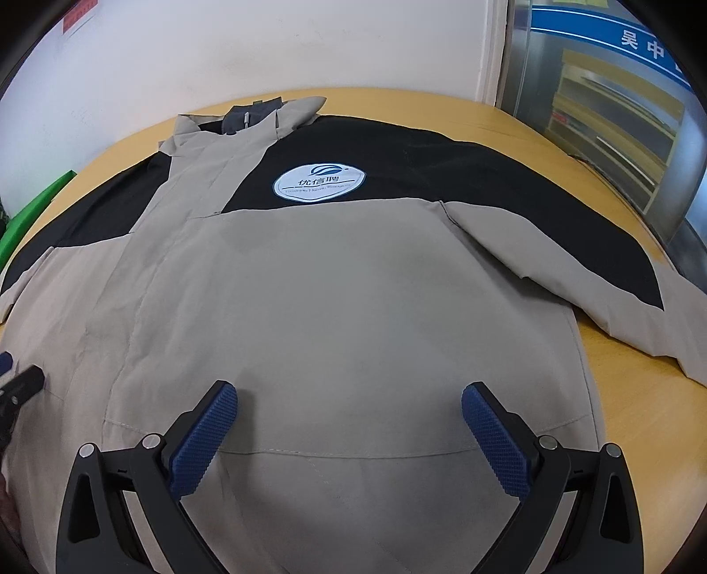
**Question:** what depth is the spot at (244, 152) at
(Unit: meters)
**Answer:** About 0.255 m.

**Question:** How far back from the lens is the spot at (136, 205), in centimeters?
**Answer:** About 21.6 cm.

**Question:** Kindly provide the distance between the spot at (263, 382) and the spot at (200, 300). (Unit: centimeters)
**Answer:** About 6.3 cm.

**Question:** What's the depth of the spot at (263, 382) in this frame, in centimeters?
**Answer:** About 11.2 cm.

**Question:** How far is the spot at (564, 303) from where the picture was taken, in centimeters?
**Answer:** About 13.6 cm.

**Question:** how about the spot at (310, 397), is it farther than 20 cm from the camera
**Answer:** No.

